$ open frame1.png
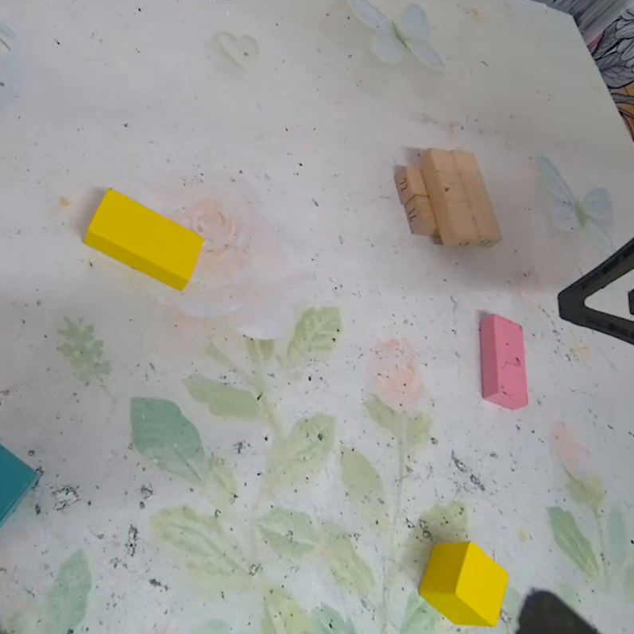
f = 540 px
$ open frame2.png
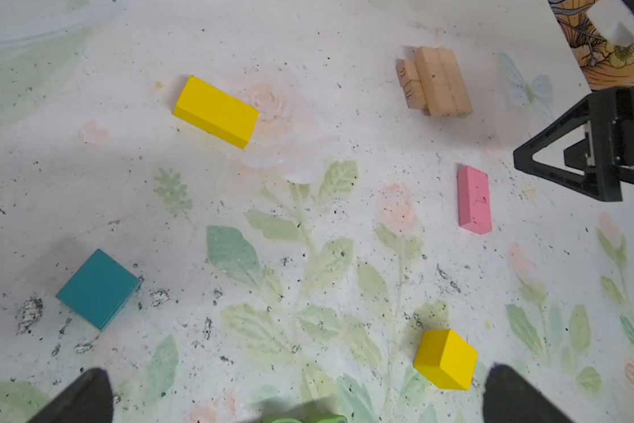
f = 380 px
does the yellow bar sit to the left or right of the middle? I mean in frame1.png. Left.
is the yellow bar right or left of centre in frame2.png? Left.
